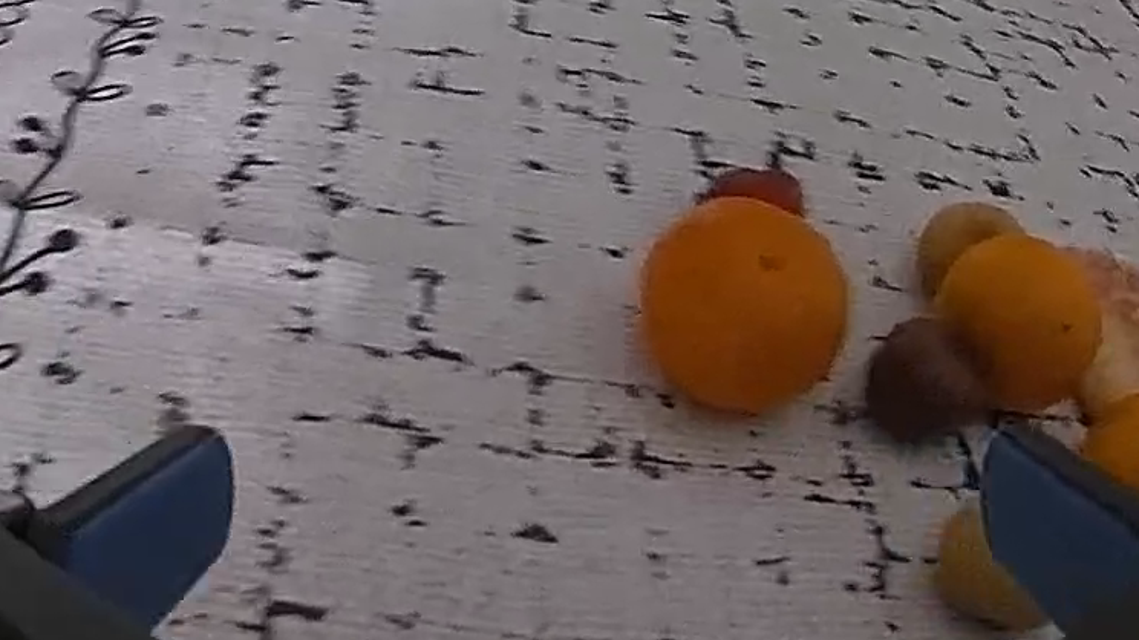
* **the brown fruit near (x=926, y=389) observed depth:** 22.2cm
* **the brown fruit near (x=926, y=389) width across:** 2.5cm
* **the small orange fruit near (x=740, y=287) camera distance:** 21.0cm
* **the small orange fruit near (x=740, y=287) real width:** 4.0cm
